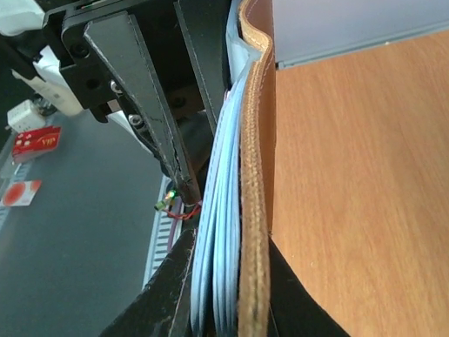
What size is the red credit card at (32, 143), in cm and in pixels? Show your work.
Actual size ≈ 10.9 cm
Edges: (12, 150), (60, 135)
Apparent size = √((60 − 12)² + (150 − 135)²) = 50 px
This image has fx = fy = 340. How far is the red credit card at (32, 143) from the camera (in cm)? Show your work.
Depth = focal length × actual size / apparent size = 340 × 10.9 / 50 = 74.1 cm
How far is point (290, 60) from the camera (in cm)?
69.4
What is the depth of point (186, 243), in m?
0.081
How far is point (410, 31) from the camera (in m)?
0.625
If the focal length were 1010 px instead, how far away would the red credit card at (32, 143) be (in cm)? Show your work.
Depth = focal length × actual size / apparent size = 1010 × 10.9 / 50 = 220.2 cm
